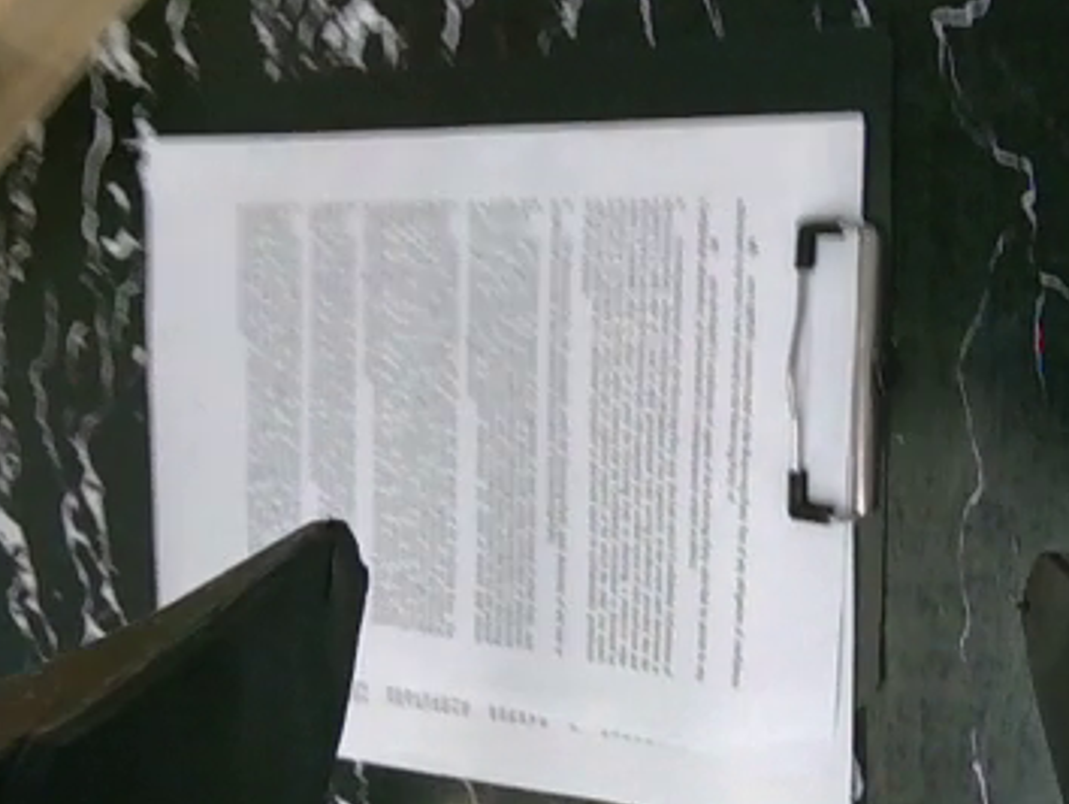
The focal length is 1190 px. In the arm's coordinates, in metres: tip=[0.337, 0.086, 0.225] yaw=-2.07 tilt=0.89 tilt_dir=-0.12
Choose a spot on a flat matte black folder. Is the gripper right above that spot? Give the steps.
Flat matte black folder: pixel (593, 80)
Where the gripper would land: (1004, 436)
Gap right in the picture ≈ -0.138 m
Gap up in the picture ≈ 0.119 m
Picture right, in the arm's axes = (cos(yaw), sin(yaw)) = (cos(-2.07), sin(-2.07)) = (-0.479, -0.878)
Picture up, in the arm's axes = (-sin(yaw), cos(yaw)) = (0.878, -0.479)
Move = gap right * picture right + gap up * picture up = -0.138 * (-0.479, -0.878) + 0.119 * (0.878, -0.479) = (0.171, 0.064) m
Target = tip + move = (0.337, 0.086) + (0.171, 0.064) = (0.508, 0.150) m
Length of the move = sqrt(0.171^2 + 0.064^2) = 0.183 m
Lined up (within 0.02 m)? 0.183 >= 0.02, so no
